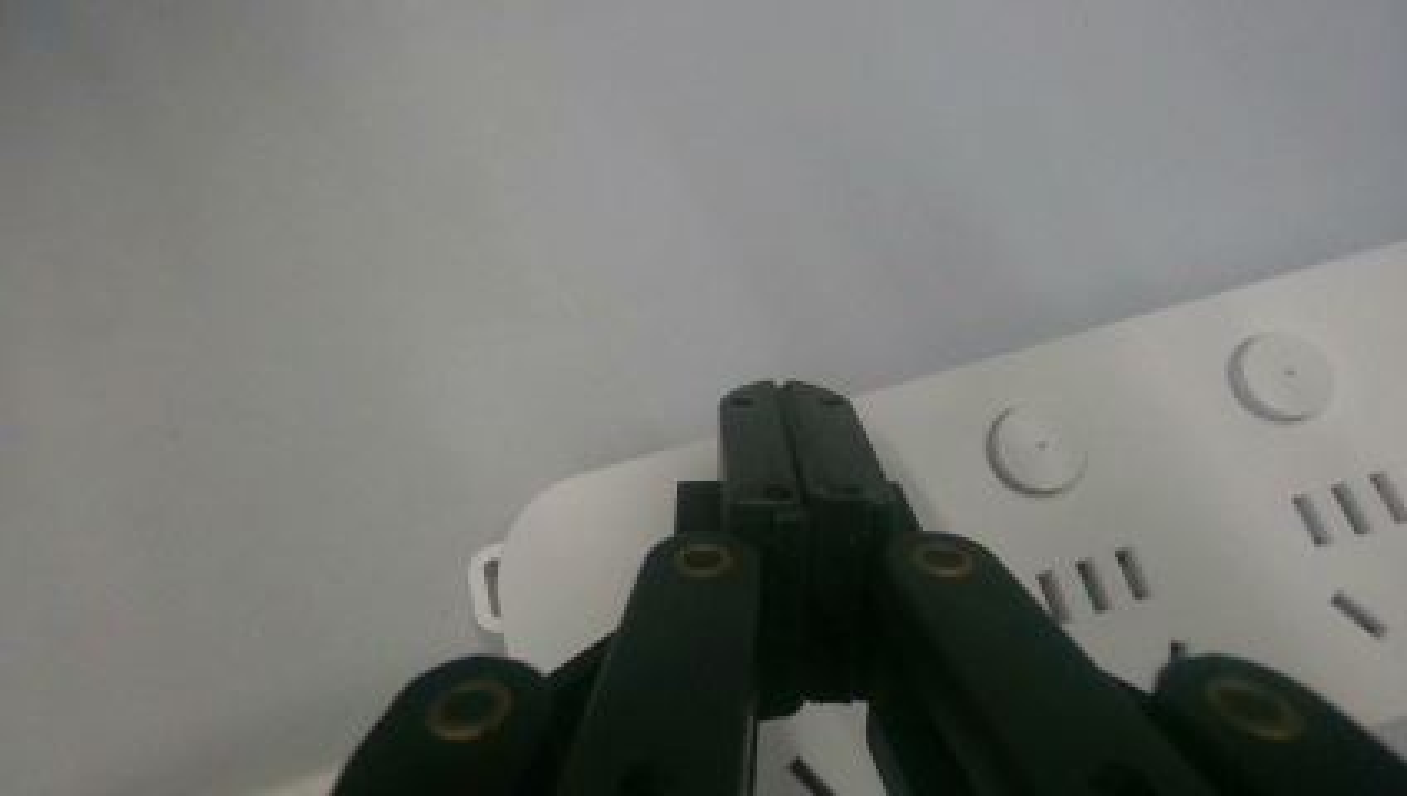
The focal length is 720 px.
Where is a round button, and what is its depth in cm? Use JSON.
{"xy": [1036, 449], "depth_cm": 11.2}
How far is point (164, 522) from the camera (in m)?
0.149
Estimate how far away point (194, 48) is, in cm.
18.6
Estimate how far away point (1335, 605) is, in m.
0.106
